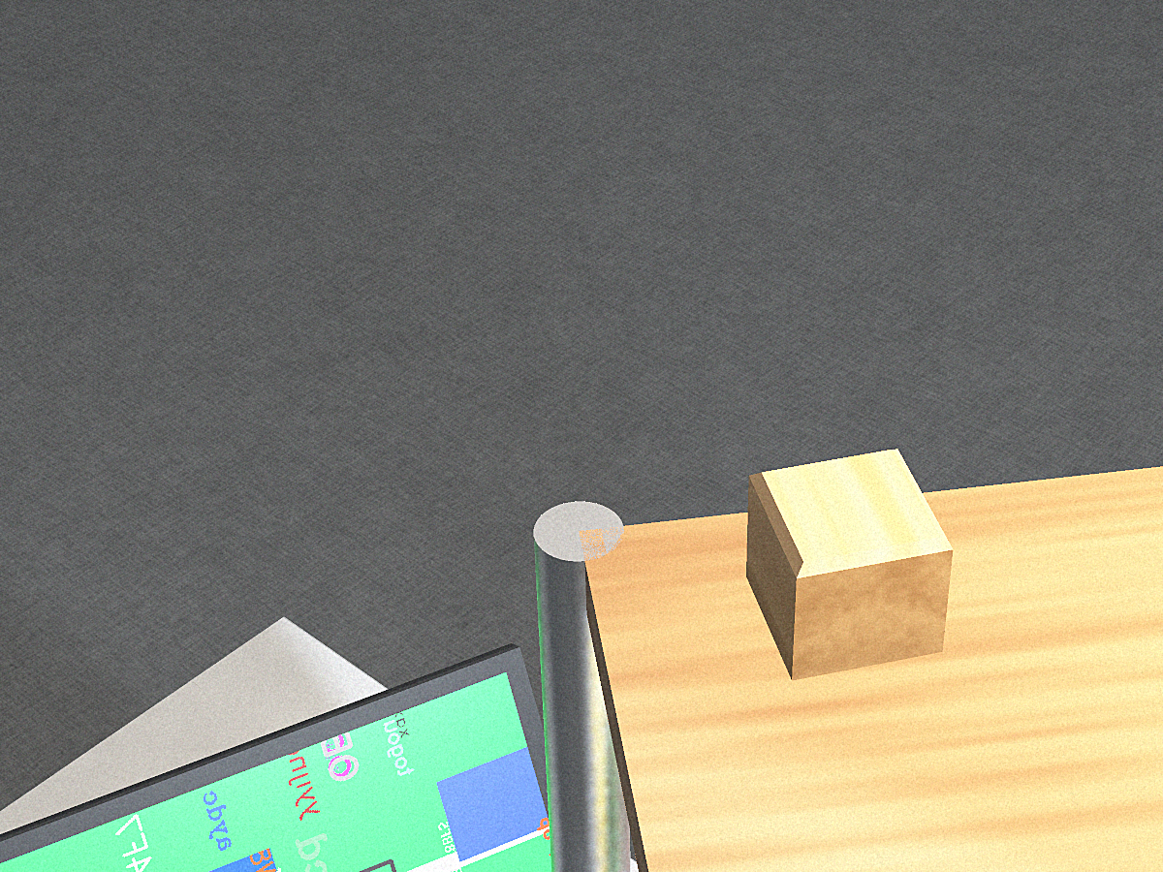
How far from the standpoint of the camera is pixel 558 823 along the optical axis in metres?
0.396

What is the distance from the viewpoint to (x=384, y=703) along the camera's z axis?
3.060 ft

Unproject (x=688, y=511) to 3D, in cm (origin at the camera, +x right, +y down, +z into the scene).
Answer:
(10.9, 7.6, 230.2)

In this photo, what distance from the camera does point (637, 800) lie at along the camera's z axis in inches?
12.41

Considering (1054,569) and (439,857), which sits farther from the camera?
(439,857)

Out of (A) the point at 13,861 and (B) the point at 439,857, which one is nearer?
(A) the point at 13,861

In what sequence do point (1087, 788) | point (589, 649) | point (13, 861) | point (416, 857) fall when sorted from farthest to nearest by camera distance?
point (416, 857), point (13, 861), point (589, 649), point (1087, 788)

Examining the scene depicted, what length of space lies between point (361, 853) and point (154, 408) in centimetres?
158.2

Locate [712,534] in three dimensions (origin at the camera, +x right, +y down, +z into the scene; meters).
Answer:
(0.021, 0.016, 0.358)

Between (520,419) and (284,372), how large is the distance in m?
0.278

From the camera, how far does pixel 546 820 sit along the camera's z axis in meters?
0.963

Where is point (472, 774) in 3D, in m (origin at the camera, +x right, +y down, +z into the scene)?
(-0.046, 0.142, 0.949)

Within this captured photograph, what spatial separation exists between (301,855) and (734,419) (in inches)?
60.22

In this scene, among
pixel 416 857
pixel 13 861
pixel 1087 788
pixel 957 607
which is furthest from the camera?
pixel 416 857

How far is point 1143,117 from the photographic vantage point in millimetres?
2866

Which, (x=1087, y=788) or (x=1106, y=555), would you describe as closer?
(x=1087, y=788)

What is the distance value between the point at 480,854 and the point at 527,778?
37mm

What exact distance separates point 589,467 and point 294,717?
3.902 feet

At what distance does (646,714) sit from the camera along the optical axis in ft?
1.076

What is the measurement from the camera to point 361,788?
931 millimetres

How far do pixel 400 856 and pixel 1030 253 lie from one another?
1845 millimetres

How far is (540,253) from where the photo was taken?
2.667 metres

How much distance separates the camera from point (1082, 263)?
262.3 cm
